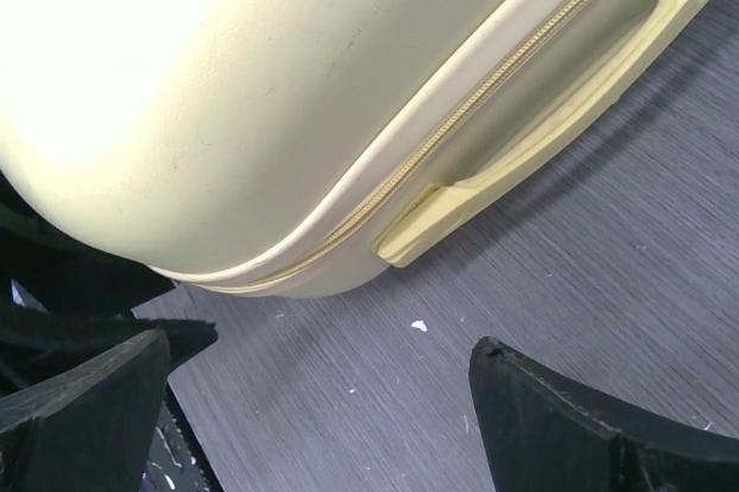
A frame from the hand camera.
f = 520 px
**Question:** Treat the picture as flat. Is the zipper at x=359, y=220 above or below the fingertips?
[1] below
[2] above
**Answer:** [2] above

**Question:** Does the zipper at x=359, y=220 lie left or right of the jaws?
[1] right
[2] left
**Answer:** [1] right

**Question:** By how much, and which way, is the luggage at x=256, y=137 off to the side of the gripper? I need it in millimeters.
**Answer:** 20 millimeters to the left

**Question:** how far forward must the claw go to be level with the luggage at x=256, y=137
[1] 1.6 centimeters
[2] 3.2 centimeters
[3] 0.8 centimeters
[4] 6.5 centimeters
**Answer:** [4] 6.5 centimeters

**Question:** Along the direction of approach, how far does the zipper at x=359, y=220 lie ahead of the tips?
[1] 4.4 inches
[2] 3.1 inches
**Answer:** [2] 3.1 inches

